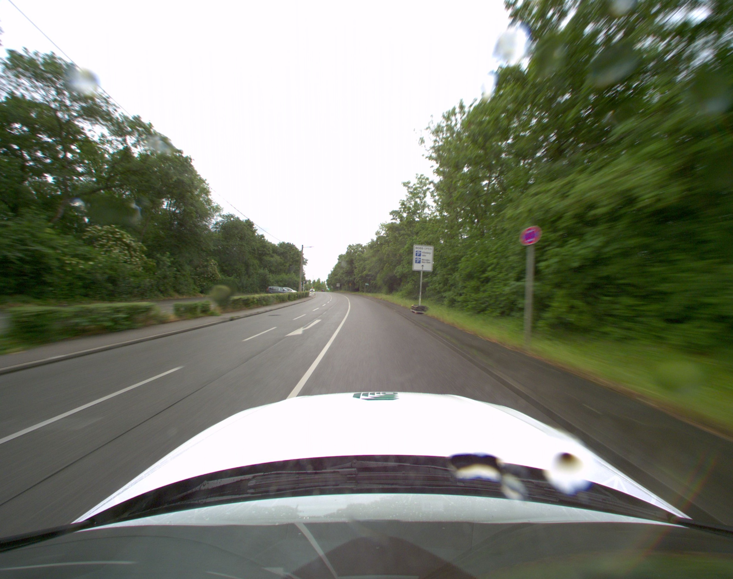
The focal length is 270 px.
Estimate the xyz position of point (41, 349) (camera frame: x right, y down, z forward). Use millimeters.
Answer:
(-7953, 1476, 6609)

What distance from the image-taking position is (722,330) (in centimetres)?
523

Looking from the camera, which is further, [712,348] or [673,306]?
[673,306]

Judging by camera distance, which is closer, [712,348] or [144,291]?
[712,348]

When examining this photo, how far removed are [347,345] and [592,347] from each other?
20.6ft

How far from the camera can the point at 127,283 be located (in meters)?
24.1

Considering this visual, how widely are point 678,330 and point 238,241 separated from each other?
190 feet

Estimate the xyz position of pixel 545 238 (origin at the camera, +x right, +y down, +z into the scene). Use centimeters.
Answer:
(558, -156, 880)

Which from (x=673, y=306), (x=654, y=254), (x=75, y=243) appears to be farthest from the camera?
(x=75, y=243)

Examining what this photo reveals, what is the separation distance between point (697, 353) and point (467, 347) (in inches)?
169

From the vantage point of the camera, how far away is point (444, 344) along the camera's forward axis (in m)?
7.56

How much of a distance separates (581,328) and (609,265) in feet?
6.46

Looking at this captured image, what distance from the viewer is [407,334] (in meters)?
9.15

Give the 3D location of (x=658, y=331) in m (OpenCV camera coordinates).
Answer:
(6.51, 0.98, 6.22)

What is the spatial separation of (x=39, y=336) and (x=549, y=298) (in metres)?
14.3

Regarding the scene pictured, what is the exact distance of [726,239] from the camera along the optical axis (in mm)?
5598

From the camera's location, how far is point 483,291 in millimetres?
13983

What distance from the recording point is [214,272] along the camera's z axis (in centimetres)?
4229

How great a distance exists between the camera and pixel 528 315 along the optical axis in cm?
922

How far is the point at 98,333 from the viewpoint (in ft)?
28.1

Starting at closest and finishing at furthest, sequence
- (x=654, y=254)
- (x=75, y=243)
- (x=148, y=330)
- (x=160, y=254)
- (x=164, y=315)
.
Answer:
(x=654, y=254) < (x=148, y=330) < (x=164, y=315) < (x=75, y=243) < (x=160, y=254)

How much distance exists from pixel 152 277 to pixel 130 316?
21.8 m

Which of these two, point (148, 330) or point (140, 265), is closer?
point (148, 330)
